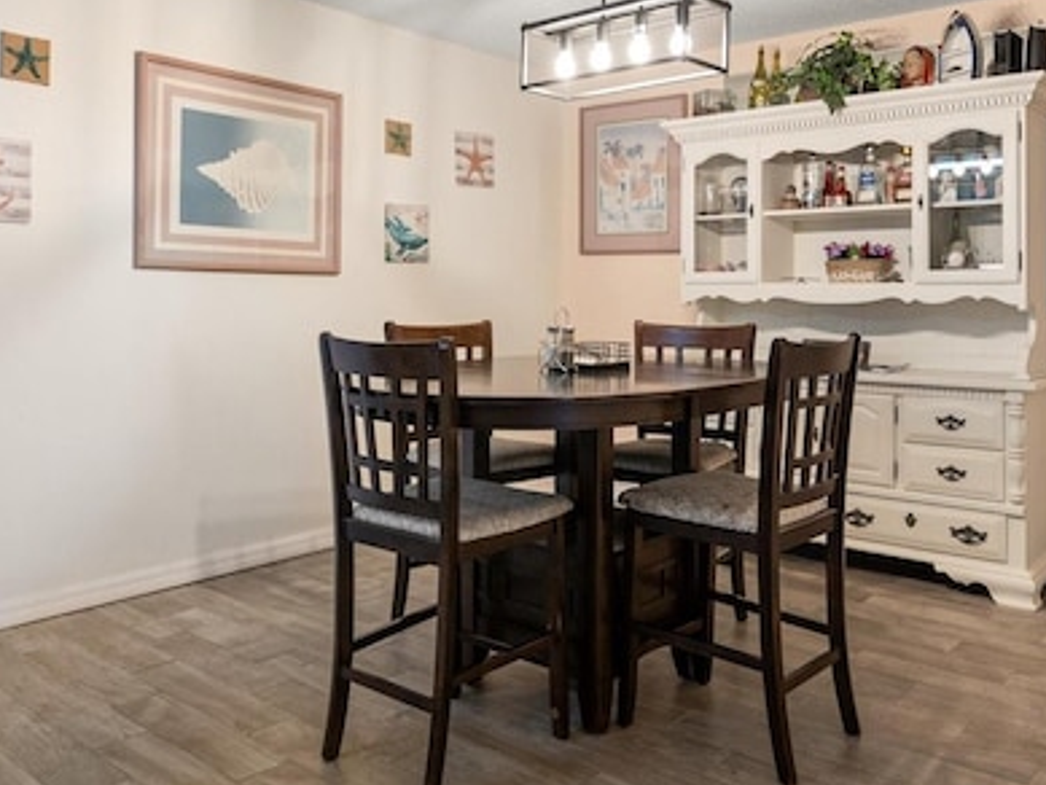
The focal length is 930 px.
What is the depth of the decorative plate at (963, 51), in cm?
353.5
